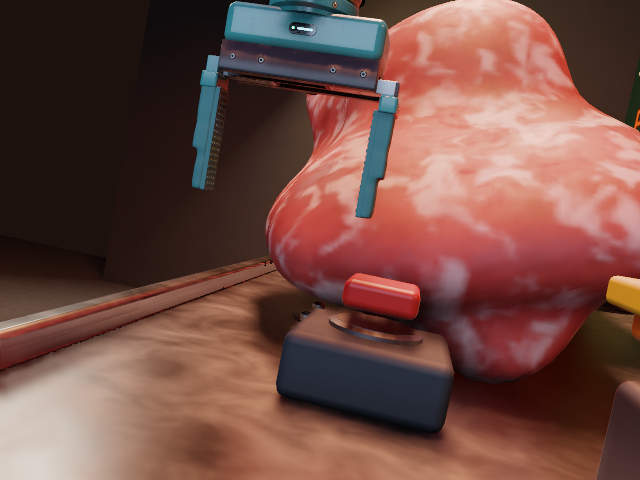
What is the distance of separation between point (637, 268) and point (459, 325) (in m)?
0.14

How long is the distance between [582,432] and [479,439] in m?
0.11

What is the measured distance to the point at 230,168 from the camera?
483.8cm

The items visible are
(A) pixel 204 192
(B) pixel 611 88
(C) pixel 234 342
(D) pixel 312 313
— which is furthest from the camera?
(A) pixel 204 192

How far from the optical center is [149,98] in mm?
4927

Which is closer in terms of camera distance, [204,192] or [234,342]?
[234,342]

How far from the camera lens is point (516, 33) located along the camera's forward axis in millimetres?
643

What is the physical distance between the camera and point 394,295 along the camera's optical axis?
1.314 ft

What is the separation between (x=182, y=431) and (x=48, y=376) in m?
0.10

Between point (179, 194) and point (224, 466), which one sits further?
point (179, 194)

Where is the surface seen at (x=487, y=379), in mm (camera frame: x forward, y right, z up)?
(491, 136, -113)

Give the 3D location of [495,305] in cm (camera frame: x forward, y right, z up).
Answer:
(47.0, 13.7, -5.1)

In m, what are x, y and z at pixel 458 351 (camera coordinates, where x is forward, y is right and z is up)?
(0.494, 0.113, -0.091)

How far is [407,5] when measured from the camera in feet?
15.00

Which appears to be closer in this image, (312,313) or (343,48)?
(343,48)

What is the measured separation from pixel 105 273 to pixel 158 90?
1576 mm

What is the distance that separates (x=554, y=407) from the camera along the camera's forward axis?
49.3 cm

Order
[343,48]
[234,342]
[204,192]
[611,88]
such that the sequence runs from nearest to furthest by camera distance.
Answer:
[343,48] < [234,342] < [611,88] < [204,192]

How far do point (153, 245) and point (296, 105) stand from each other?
1.63 m

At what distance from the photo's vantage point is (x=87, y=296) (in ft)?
14.31

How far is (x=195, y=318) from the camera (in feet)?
1.84

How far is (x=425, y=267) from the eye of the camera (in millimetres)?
462

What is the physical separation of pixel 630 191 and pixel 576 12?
4.54 metres
